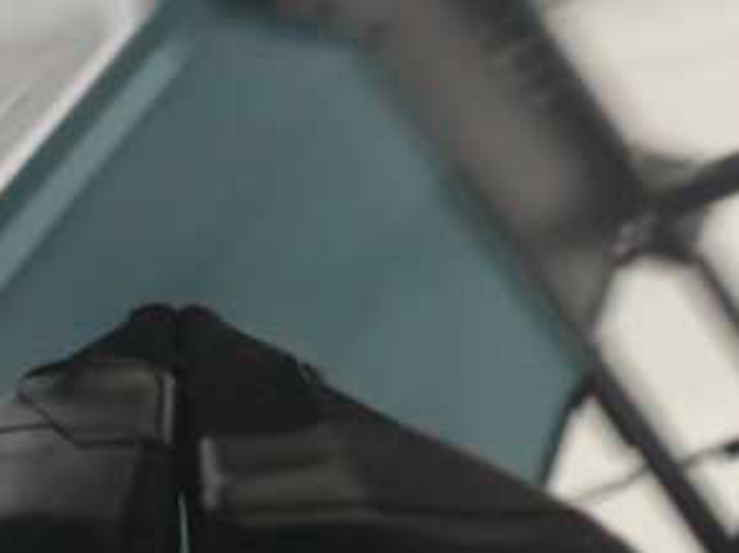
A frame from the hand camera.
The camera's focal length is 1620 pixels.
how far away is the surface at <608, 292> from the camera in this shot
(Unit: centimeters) 96.5
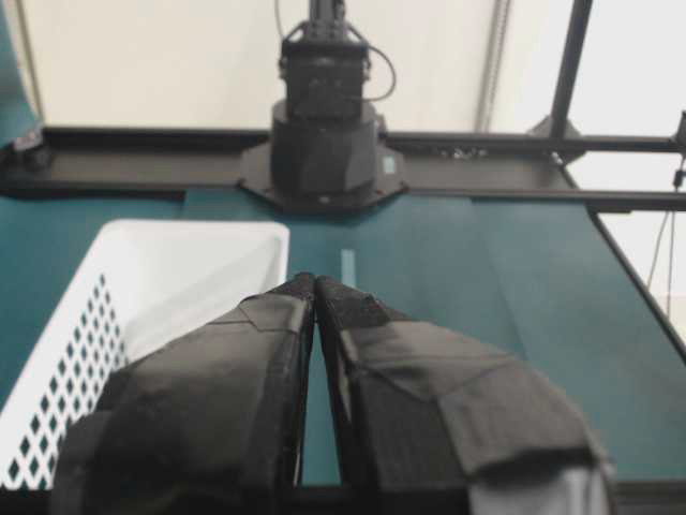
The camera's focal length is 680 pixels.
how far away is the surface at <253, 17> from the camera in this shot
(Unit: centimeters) 141.1
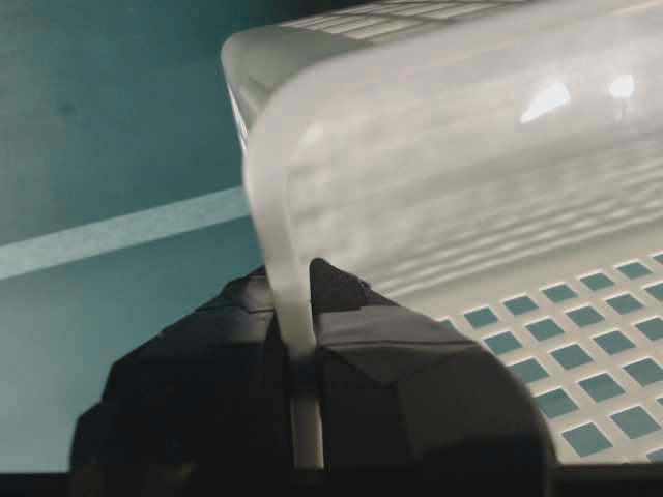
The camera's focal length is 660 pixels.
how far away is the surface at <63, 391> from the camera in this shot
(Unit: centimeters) 26.9
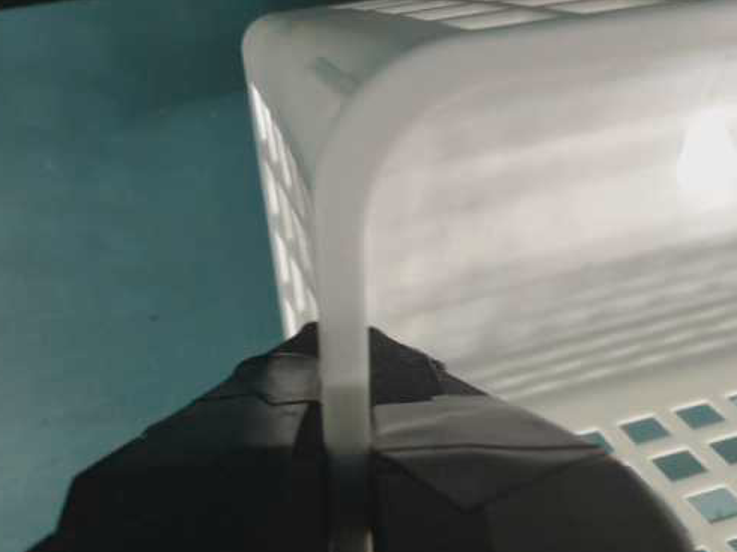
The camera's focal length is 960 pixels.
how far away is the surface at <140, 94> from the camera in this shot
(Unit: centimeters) 21.8
